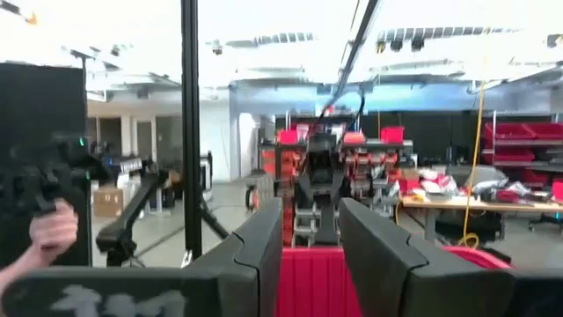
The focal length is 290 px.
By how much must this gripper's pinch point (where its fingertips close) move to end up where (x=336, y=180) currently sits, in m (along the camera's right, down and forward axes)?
(0.087, 0.020, 0.413)

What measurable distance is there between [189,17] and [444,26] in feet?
11.478

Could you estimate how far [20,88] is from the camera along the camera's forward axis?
1.595 meters

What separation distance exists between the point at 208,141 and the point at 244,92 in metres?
1.097

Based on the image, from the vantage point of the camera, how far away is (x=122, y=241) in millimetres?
787

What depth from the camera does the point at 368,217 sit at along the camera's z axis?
8.5 cm

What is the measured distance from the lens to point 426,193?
232.5 cm

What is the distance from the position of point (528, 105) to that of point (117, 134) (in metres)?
6.874

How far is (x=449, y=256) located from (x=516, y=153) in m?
4.754

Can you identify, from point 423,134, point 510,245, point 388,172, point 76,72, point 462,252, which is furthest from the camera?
point 423,134

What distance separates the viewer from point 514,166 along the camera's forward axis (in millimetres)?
3661

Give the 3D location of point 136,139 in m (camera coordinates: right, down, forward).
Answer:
(-2.632, -0.366, 5.086)

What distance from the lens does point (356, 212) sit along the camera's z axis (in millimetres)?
89

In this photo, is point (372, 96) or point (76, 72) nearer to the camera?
point (76, 72)

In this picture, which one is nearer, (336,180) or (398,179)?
(336,180)

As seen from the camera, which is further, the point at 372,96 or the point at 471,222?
the point at 372,96

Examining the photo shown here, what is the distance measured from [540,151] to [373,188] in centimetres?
301.0

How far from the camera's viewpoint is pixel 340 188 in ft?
1.657

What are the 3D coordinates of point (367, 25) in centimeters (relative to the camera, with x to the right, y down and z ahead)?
(70.1, -111.7, 236.0)

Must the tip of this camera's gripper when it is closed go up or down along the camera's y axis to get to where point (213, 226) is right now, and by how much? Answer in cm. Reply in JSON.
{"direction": "down", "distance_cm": 15.8}

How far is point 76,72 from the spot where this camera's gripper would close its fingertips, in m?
2.001

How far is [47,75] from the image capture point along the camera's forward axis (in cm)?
160.6

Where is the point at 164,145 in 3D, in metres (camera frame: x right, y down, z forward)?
(-2.145, -0.258, 5.143)

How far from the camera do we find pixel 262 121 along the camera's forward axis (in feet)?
17.174

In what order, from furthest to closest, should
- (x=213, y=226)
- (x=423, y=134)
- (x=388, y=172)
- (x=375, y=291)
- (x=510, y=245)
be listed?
1. (x=423, y=134)
2. (x=510, y=245)
3. (x=388, y=172)
4. (x=213, y=226)
5. (x=375, y=291)

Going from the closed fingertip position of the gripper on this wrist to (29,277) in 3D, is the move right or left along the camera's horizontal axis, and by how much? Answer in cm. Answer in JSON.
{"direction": "left", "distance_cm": 4.1}

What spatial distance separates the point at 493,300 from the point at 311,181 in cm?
50.0
